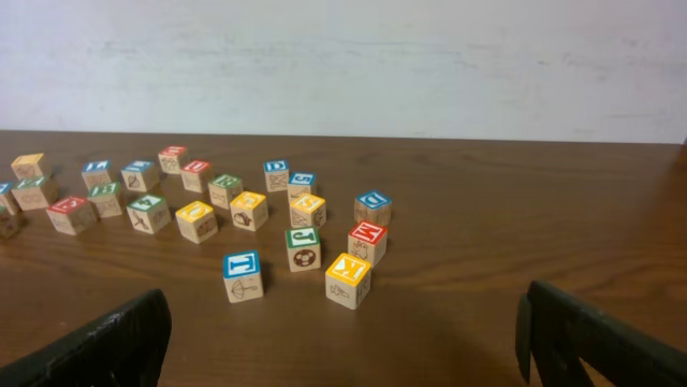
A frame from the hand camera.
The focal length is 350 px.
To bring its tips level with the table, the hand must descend 0.163 m.
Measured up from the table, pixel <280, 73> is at 0.108 m.
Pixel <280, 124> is 0.020 m above the table.
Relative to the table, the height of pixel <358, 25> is 0.180 m.
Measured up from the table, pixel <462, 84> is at 0.095 m.
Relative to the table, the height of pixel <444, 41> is 0.158 m.
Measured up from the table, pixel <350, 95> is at 0.074 m.
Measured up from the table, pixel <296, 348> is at 0.000 m.
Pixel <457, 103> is 0.064 m above the table.
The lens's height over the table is 0.242 m.
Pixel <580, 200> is 0.000 m above the table.
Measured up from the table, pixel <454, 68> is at 0.119 m.
